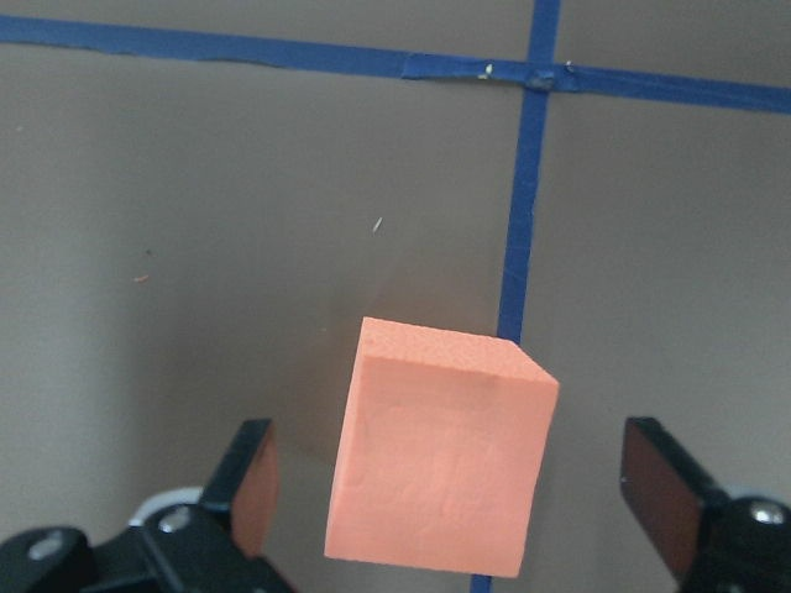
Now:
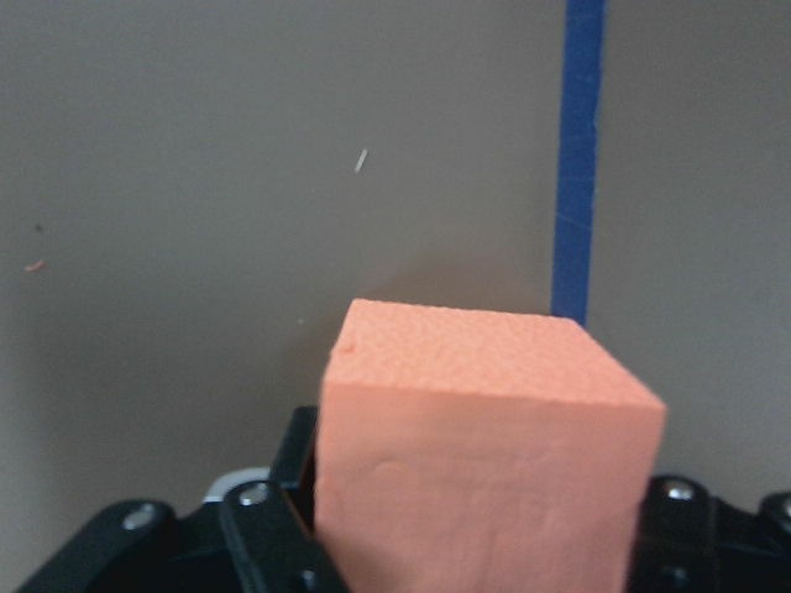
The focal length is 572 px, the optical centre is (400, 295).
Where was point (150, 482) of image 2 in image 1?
[101, 431]
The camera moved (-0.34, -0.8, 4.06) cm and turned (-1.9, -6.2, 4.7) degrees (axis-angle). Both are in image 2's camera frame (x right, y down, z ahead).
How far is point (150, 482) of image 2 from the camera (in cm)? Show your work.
Match in image 1: (101, 431)
Lens distortion: small
With the camera's turn undone = (101, 431) rotated by (1.9, 6.2, -4.7) degrees = (188, 425)
Disparity in y = 425 - 482 = -57 px
Pixels from centre = 425 - 295 = 130 px
Depth = (focal length * move down - pixels from centre * move ahead) / disparity = (572 * (-0.8) - 130 * 4.06) / (-57) = (-457.6 - 527.8) / (-57) = -985.4 / (-57) = 17.3 cm
